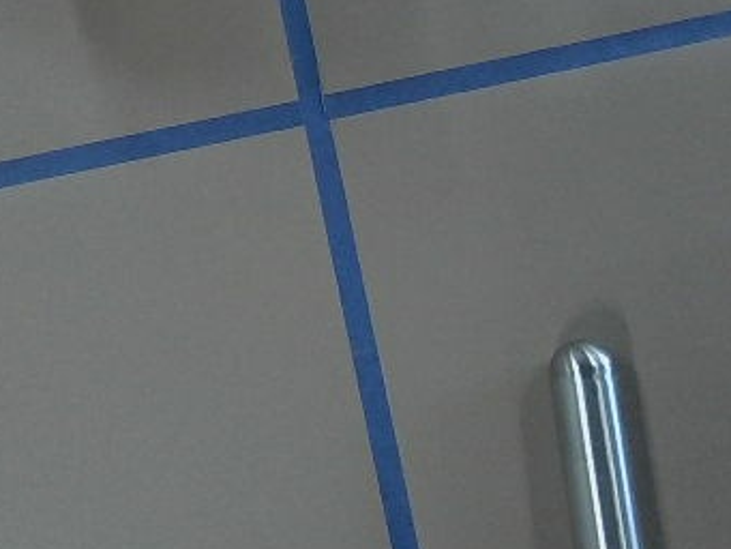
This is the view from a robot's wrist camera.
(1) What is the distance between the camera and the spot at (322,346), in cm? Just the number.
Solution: 37.7
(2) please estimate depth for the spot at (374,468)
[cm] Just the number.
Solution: 37.8
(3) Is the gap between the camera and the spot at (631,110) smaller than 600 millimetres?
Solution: Yes
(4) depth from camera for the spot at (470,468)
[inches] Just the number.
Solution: 14.9
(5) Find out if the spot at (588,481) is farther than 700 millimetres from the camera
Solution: No
